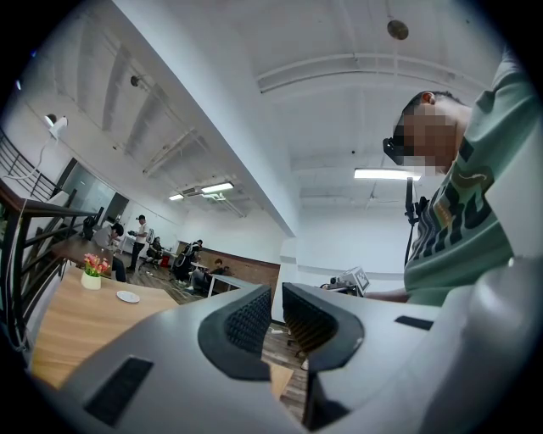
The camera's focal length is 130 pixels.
### Please estimate how far the spot at pixel <250, 160> lies from the spot at pixel <198, 137>. I need it in metres. Digits only.
2.08

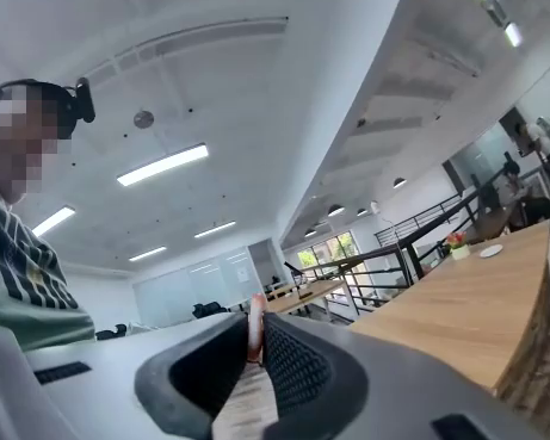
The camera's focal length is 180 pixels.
### Please estimate how far the spot at pixel <325, 118> lies from the spot at pixel <211, 76>. I need it in metres. Digits only.
1.61

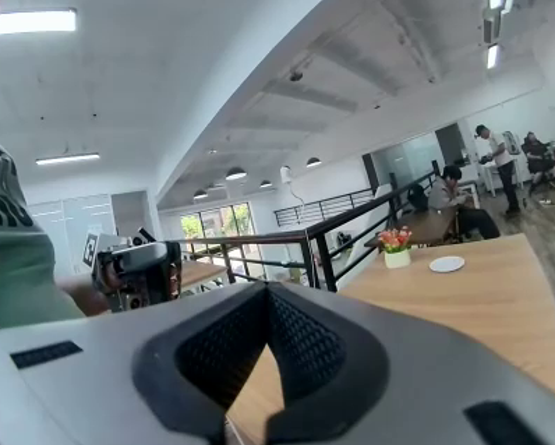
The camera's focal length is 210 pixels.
### Please estimate how far the spot at pixel <410, 225> lies from the plate at <445, 265>. I need it in metres. Digits only.
1.08

